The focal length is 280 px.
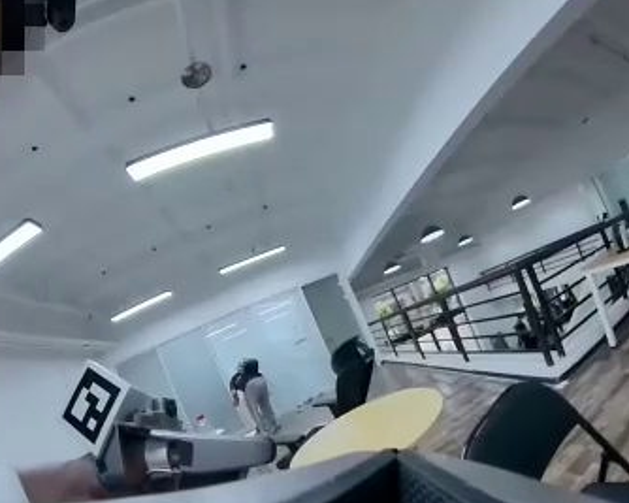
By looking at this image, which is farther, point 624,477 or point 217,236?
point 217,236

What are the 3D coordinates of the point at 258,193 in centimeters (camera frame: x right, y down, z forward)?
(-91.5, -95.3, 486.2)

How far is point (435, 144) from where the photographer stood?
7.479ft

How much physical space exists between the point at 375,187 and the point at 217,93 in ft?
6.92

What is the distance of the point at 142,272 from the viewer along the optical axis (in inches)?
220.84

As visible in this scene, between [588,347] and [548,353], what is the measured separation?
412 millimetres

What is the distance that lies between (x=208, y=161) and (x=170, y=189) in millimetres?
691

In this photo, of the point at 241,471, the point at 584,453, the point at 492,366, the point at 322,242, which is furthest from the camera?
the point at 322,242

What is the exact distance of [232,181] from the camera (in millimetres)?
4358

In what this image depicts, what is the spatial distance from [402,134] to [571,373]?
268.5cm

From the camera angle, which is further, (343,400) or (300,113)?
(300,113)

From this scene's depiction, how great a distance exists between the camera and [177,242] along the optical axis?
17.388 ft

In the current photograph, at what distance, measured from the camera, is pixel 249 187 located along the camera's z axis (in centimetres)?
464.6

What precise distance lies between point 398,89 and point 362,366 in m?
2.46

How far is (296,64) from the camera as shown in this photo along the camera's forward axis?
2.77m

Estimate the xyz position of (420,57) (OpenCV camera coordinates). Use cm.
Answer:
(74.9, -163.2, 207.7)

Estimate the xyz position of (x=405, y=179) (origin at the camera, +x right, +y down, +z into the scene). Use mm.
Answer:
(936, -794, 2949)

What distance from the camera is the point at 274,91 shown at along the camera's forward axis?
3.05 m

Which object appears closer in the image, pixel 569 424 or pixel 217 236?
pixel 569 424

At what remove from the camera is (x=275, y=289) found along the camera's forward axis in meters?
5.74

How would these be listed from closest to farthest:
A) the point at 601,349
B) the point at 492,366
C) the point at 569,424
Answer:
1. the point at 569,424
2. the point at 601,349
3. the point at 492,366

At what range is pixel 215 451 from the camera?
8.34 inches

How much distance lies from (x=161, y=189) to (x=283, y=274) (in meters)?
2.75
